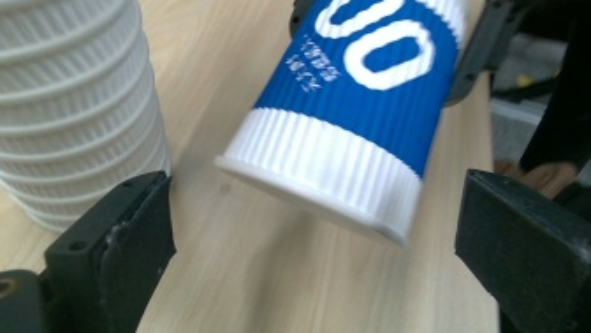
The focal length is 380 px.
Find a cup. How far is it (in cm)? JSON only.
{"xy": [331, 145], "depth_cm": 11.2}
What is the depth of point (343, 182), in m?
0.110
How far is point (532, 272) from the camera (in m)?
0.068
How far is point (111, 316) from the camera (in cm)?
6.7
